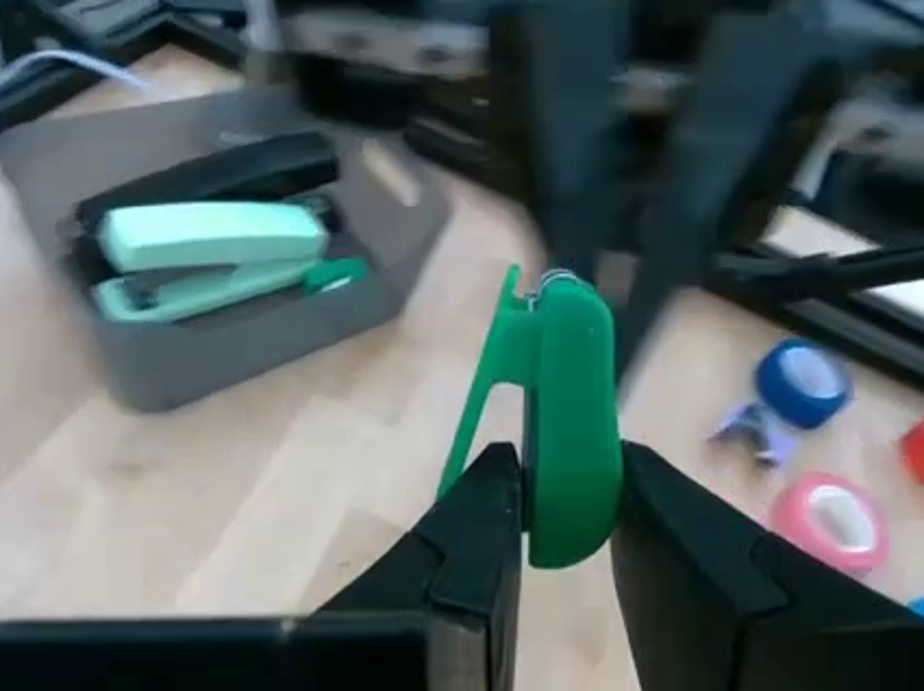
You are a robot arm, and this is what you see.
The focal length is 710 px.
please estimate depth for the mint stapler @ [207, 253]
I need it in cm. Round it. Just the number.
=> 36
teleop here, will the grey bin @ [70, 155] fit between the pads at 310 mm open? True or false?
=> True
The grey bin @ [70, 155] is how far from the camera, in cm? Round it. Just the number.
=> 35
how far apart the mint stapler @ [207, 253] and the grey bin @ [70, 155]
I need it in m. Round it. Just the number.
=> 0.08
